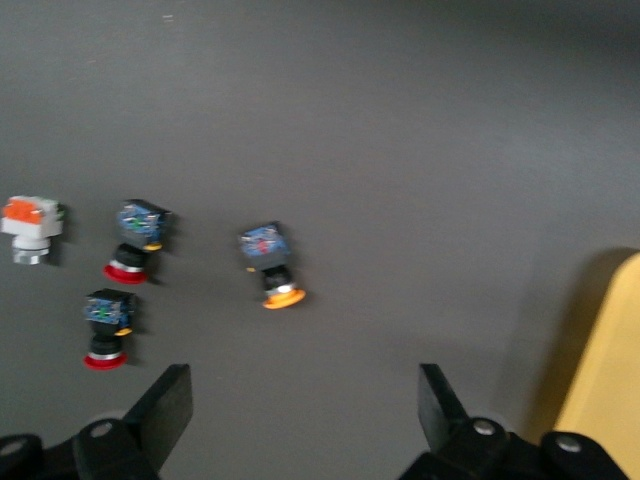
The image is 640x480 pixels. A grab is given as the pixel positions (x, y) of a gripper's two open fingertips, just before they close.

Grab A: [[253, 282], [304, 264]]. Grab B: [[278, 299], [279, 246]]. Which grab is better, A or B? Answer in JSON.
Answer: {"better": "A", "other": "finger_hits_object"}

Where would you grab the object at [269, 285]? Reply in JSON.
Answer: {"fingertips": [[249, 270], [302, 253]]}

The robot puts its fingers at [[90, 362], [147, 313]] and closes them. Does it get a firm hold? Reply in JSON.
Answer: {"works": true}

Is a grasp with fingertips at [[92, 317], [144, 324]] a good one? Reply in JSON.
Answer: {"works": true}

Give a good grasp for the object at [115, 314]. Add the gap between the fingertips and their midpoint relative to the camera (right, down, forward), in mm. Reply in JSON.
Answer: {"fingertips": [[89, 288], [129, 363]], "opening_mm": 90, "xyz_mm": [-225, 89, 404]}

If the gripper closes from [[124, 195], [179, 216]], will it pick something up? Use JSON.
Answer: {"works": true}

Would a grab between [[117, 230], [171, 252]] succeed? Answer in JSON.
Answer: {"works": true}

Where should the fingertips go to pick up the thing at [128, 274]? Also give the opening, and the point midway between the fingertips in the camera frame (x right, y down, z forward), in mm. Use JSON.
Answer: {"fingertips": [[110, 229], [179, 255]], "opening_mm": 73, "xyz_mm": [-177, 1, 384]}

